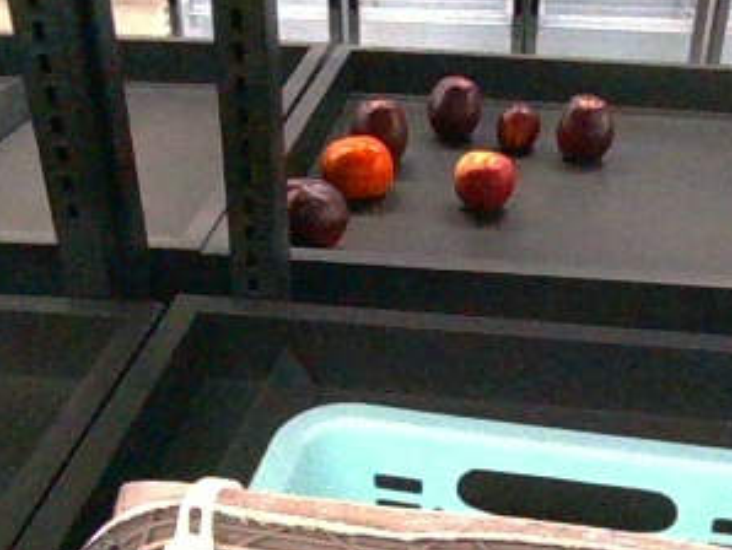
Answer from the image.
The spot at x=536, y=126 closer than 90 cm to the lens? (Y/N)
N
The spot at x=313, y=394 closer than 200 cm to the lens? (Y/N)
Y
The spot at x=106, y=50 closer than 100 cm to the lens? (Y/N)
Y
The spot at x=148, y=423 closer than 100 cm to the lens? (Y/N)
Y
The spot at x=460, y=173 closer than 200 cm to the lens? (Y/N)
Y
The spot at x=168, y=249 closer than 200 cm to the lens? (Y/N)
Y
